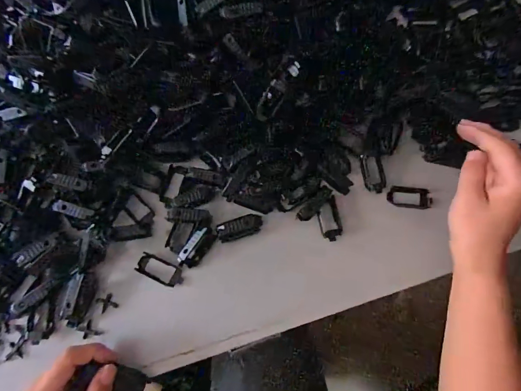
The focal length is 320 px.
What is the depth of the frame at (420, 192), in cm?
37.8
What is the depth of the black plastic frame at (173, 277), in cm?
34.6
